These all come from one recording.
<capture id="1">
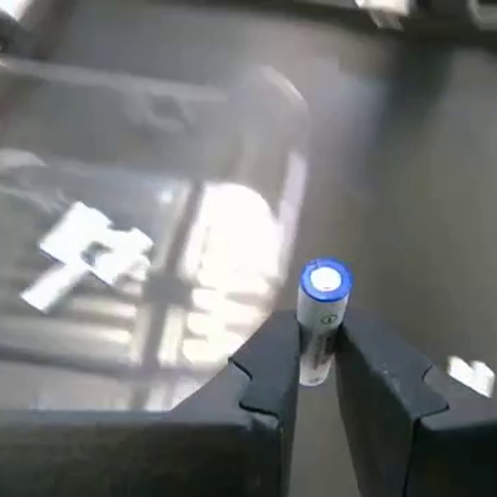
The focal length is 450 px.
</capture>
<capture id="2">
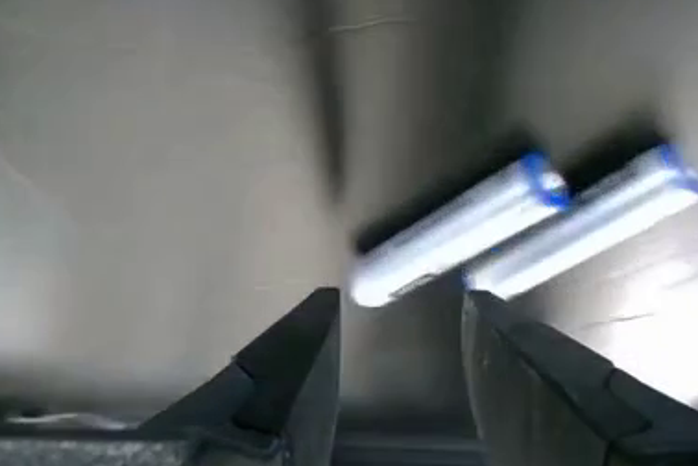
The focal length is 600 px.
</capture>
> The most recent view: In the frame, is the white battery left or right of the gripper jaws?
right
